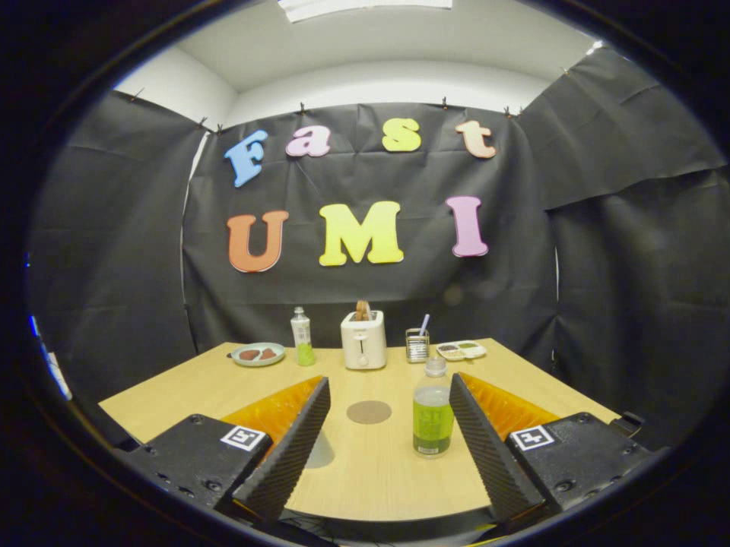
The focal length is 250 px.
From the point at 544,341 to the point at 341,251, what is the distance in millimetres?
1050

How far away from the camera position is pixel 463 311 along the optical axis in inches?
37.15

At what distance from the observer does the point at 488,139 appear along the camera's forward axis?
3.207ft

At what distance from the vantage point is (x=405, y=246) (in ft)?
3.198

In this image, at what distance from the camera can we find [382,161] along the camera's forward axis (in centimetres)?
101.4

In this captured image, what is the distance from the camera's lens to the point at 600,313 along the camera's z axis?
608mm

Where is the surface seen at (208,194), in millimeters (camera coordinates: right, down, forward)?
(-845, -480, 1035)

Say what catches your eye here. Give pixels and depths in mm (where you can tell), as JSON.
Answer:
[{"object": "wooden table", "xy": [371, 479]}, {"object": "white toaster", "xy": [364, 340], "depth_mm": 649}, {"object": "small wire-mesh cup", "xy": [418, 346]}, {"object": "clear bottle", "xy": [433, 414]}, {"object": "small white tray", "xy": [461, 349], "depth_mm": 706}, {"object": "plate", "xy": [258, 353], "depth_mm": 747}]

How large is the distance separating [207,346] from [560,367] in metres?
1.730

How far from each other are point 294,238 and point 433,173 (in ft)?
2.289

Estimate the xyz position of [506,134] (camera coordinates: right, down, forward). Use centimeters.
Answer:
(73.7, -89.1, 96.0)

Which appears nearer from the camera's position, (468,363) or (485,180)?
(468,363)

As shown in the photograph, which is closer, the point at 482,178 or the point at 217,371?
the point at 217,371

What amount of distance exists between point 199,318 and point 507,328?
1.437m

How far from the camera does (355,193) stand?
101.0 centimetres

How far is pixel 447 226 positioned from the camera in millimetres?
962

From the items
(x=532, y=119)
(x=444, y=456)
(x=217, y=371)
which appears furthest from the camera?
(x=532, y=119)

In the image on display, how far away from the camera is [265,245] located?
1006 mm
